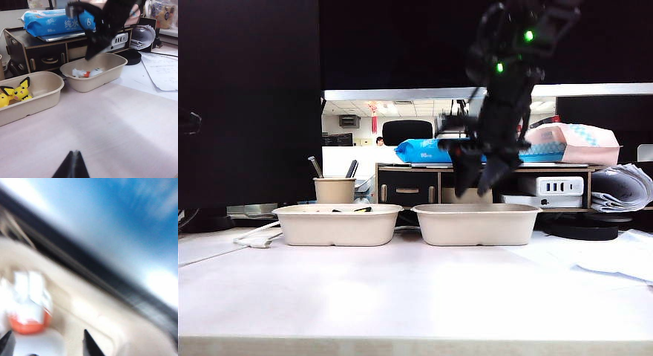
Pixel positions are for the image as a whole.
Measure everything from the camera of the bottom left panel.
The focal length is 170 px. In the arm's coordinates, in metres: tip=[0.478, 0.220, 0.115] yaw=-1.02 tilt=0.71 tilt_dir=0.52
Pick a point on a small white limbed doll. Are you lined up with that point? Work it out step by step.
Small white limbed doll: pixel (21, 289)
Where the gripper would land, going straight down: (55, 315)
Error right in the image ≈ -0.031 m
Error up in the image ≈ 0.025 m
Image right, in the arm's axes = (cos(yaw), sin(yaw)) = (cos(-1.02), sin(-1.02)) = (0.523, -0.852)
Image up, in the arm's axes = (-sin(yaw), cos(yaw)) = (0.852, 0.523)
Move = error right * image right + error up * image up = -0.031 * (0.523, -0.852) + 0.025 * (0.852, 0.523) = (0.005, 0.039) m
Goal = tip + move = (0.478, 0.220) + (0.005, 0.039) = (0.483, 0.259) m
Length of the move = sqrt(0.005^2 + 0.039^2) = 0.039 m
Lined up (within 0.02 m)? 0.039 >= 0.02, so no
